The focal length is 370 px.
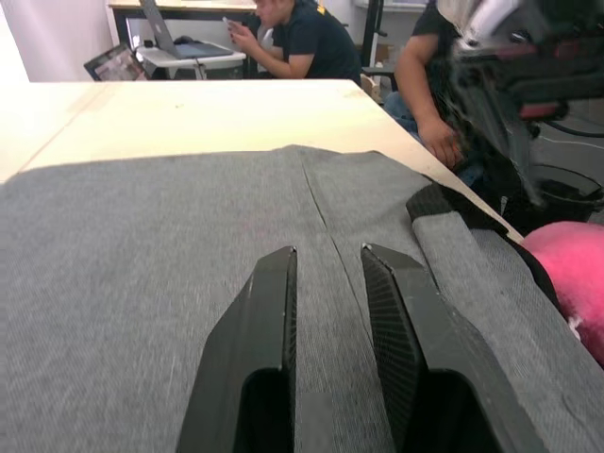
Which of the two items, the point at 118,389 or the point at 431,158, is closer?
the point at 118,389

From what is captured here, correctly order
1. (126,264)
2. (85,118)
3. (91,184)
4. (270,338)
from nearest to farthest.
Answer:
(270,338)
(126,264)
(91,184)
(85,118)

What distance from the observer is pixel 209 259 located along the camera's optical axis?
0.570 feet

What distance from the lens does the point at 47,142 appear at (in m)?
0.380

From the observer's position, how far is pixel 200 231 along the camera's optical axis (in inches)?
7.82

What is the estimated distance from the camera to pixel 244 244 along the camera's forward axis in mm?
187

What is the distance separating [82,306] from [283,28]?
1108 mm

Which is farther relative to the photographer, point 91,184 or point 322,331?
point 91,184

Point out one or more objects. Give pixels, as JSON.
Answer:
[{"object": "table", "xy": [283, 113]}]

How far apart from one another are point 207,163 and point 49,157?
0.159m

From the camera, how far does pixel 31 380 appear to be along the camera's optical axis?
0.387ft

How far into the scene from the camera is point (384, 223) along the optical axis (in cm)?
20.7

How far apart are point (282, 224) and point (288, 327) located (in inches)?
5.77

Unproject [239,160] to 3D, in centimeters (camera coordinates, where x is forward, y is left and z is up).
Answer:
(30.9, 5.2, 5.3)

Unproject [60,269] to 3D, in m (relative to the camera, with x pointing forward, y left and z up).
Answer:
(0.168, 0.110, -0.020)

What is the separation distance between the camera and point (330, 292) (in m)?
0.153

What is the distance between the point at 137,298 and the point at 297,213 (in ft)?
0.339

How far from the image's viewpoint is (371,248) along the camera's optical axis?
0.304ft
